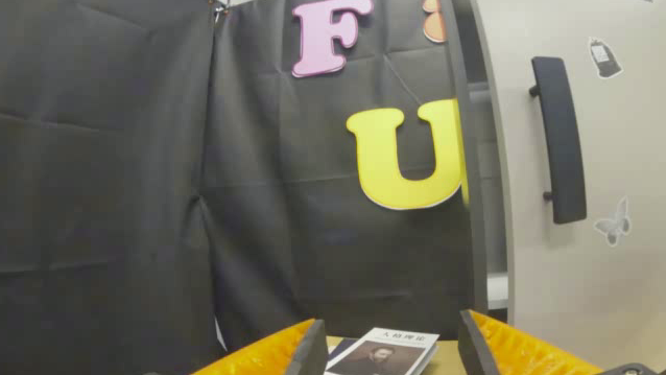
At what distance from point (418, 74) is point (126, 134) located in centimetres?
98.5

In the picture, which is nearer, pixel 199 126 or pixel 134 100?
pixel 134 100

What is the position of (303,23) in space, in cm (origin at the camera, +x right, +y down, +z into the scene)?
(-13.9, -72.0, 115.7)

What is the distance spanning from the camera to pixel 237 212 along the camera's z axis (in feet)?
3.85

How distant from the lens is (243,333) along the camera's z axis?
3.798 ft

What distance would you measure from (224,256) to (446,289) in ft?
2.58

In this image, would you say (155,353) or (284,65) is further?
(284,65)

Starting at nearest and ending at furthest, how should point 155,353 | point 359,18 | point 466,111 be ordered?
point 466,111 < point 155,353 < point 359,18

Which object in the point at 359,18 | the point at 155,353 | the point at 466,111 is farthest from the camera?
the point at 359,18

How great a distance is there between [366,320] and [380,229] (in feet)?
1.17

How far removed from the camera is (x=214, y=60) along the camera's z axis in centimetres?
127.1

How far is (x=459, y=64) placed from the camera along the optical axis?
0.35m

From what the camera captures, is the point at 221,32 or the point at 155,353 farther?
the point at 221,32

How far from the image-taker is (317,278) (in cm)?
107.8

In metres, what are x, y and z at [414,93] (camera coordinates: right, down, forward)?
(0.255, -0.337, 0.988)

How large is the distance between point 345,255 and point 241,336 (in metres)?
0.60

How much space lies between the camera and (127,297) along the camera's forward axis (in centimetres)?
84.6

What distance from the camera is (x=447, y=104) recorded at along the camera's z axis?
93.0 cm

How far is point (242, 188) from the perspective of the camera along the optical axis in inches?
46.21

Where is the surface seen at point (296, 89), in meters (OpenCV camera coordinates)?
(-0.137, -0.394, 1.142)

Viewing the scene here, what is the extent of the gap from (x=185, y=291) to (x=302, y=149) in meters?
0.71

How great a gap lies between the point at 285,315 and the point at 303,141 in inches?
27.69

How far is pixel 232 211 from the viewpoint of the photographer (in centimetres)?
118.1
